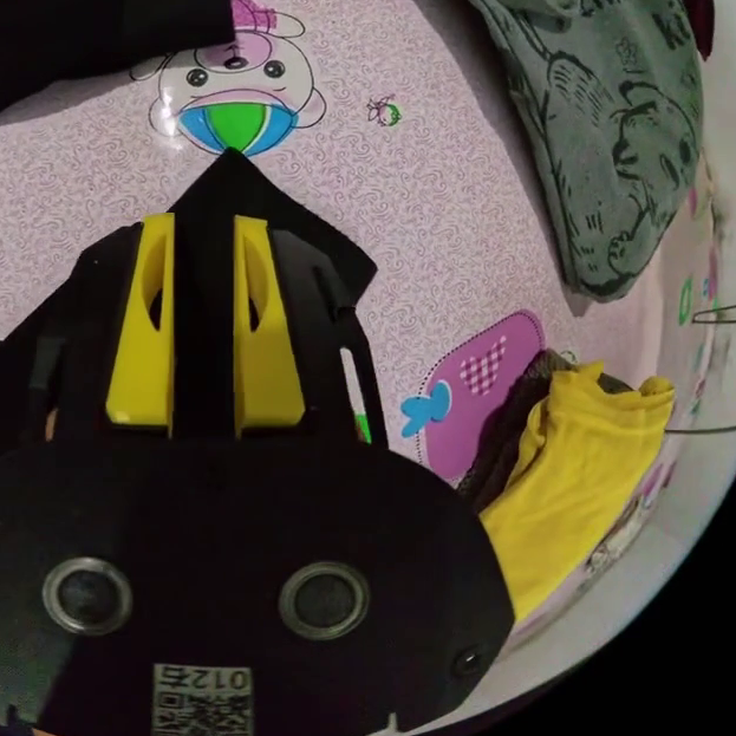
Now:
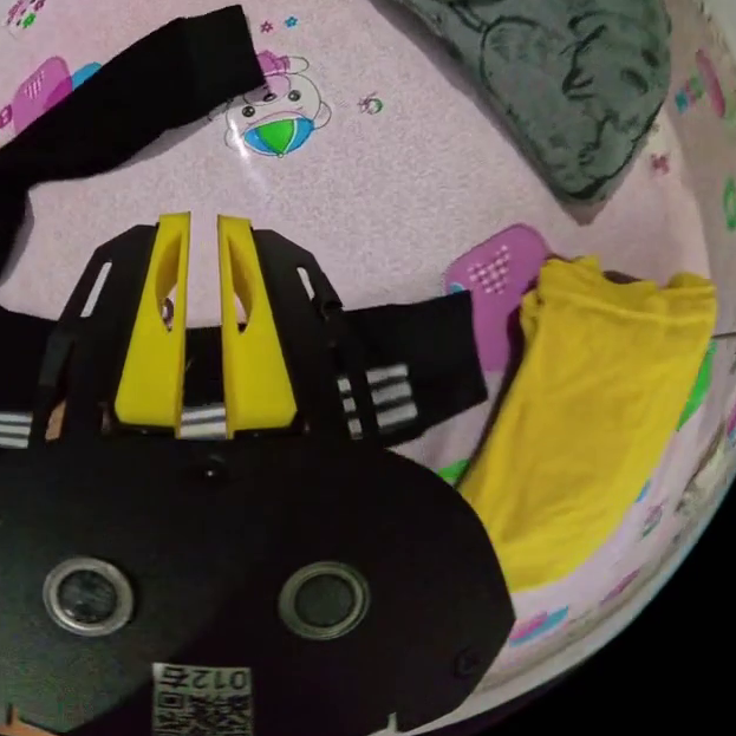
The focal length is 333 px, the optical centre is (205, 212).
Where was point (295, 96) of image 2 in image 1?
[276, 70]
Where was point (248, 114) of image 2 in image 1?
[196, 81]
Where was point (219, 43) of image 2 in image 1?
out of view
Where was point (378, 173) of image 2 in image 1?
[378, 216]
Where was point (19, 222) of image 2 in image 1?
out of view
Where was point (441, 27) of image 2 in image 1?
[507, 35]
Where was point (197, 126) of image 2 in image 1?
[109, 85]
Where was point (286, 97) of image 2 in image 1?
[261, 68]
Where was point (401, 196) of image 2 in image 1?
[402, 257]
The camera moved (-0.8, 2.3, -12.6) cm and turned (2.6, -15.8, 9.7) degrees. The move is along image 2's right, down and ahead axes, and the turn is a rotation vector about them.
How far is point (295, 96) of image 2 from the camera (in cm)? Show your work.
In image 1: (276, 70)
Lens distortion: too large to triangulate
Depth: about 30.3 cm
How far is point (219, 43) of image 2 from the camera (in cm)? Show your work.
In image 1: out of view, so can't triangulate
Depth: about 31.0 cm
